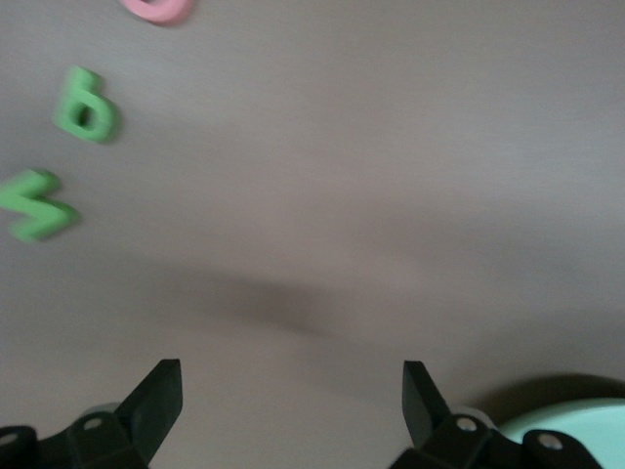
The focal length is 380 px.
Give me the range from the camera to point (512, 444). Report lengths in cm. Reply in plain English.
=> That's 10 centimeters.
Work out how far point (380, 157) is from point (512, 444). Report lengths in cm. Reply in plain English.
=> About 14 centimeters apart.
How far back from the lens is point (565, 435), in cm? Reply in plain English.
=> It's about 10 centimeters away.
